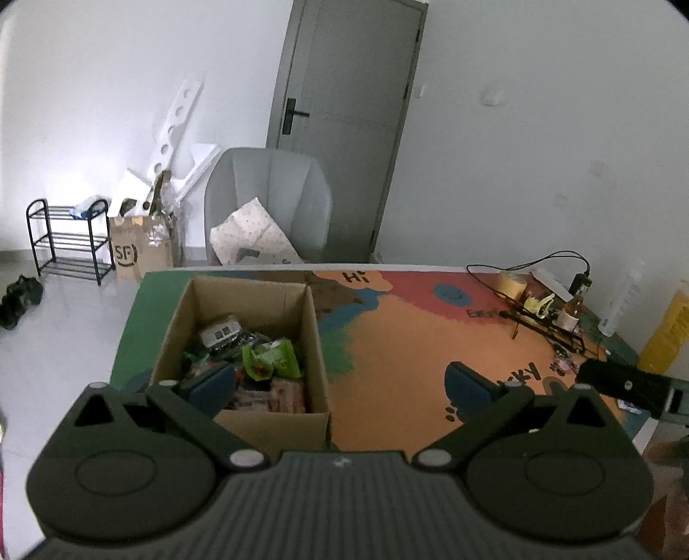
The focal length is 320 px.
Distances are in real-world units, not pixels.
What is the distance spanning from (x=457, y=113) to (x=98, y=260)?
7.616 ft

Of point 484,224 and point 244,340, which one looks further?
point 484,224

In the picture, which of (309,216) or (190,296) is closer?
(190,296)

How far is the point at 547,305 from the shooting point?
65.0 centimetres

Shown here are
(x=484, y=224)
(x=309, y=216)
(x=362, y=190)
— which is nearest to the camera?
(x=309, y=216)

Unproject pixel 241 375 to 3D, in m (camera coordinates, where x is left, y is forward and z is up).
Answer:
(0.108, 0.330, -0.095)

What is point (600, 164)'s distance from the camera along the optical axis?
739 mm

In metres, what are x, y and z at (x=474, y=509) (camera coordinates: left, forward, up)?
(-0.023, 0.043, -0.039)

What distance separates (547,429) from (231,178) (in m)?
1.178

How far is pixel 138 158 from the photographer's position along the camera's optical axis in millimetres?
1538

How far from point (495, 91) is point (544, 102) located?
1.011 feet

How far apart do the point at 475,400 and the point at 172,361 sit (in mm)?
286

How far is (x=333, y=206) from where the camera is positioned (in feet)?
7.039

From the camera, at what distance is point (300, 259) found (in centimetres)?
118.2

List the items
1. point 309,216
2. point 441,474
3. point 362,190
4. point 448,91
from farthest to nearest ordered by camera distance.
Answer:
point 362,190 → point 448,91 → point 309,216 → point 441,474

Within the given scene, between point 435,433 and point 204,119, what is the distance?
6.302 feet

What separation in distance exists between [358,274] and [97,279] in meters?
1.725

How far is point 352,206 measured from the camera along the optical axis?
2180 mm

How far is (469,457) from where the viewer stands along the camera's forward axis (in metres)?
0.061

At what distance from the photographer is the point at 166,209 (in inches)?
61.66

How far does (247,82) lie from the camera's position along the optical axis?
1.547 m

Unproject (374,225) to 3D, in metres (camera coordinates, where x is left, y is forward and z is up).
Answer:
(-0.243, 2.312, 0.458)

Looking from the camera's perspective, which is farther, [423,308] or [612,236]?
[612,236]
